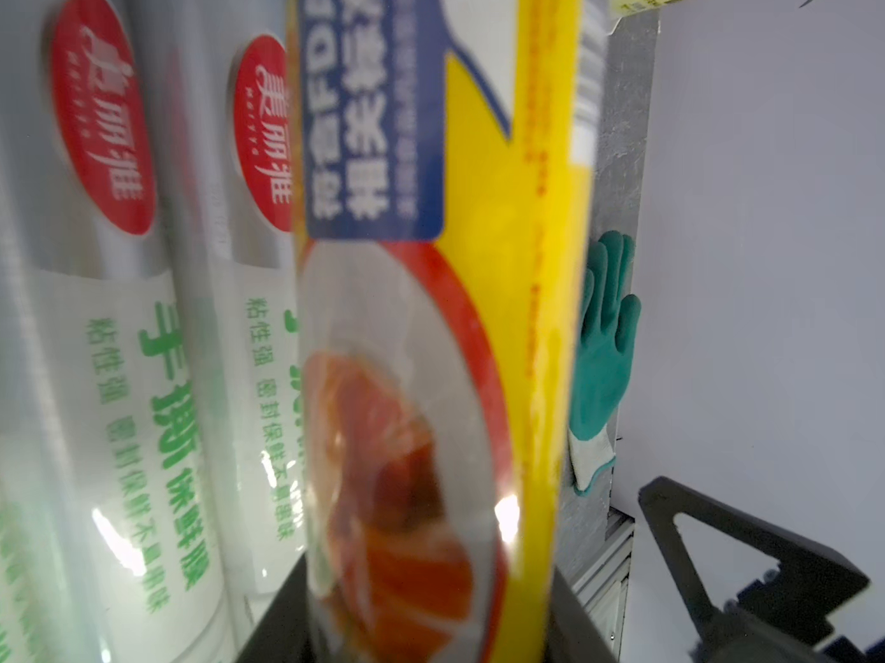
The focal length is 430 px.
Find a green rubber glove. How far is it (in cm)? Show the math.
Location: (608, 313)
Edges: (596, 434), (619, 233)
Size in the image = √((619 − 596)² + (434 − 233)²) = 202 px
Physical size ≈ 17.6 cm
Distance = focal length × physical size ÷ size in the image = 430 × 17.6 ÷ 202 = 37.5 cm
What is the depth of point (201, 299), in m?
0.12
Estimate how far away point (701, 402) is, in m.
0.48
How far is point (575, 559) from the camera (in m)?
0.46
